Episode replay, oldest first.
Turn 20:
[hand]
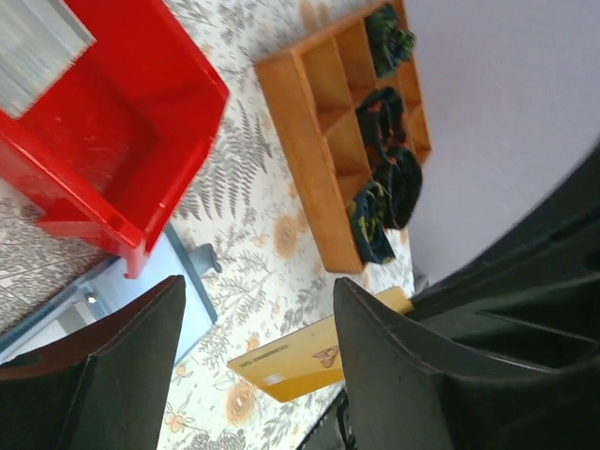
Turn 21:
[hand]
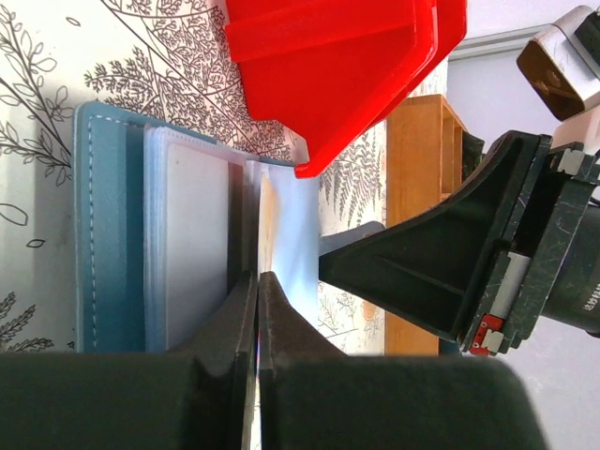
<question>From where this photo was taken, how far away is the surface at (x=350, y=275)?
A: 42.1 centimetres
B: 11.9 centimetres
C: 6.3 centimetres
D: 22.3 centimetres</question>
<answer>D</answer>
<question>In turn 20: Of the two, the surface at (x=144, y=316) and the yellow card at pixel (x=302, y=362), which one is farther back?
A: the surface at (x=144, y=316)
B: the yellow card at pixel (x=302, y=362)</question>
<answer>B</answer>
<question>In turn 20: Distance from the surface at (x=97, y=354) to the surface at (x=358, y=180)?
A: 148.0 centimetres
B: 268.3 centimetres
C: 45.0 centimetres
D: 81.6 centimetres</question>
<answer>C</answer>
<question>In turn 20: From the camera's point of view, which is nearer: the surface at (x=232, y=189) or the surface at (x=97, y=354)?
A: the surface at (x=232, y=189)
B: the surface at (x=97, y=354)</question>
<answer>B</answer>
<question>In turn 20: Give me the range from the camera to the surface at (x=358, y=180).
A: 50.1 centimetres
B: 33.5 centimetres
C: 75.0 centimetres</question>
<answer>A</answer>
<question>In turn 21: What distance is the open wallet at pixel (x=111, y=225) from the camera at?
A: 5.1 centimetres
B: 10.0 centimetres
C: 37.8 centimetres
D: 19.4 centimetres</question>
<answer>B</answer>
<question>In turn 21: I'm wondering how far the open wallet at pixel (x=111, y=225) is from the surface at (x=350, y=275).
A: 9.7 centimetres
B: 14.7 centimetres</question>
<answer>B</answer>
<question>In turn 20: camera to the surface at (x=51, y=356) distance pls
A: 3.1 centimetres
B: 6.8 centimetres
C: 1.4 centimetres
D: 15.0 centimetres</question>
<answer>B</answer>
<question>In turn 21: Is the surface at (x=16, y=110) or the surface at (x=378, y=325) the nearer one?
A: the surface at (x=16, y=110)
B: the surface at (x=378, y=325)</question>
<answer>A</answer>
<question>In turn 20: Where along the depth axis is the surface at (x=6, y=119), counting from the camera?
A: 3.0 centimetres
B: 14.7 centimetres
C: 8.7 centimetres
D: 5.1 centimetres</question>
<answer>B</answer>
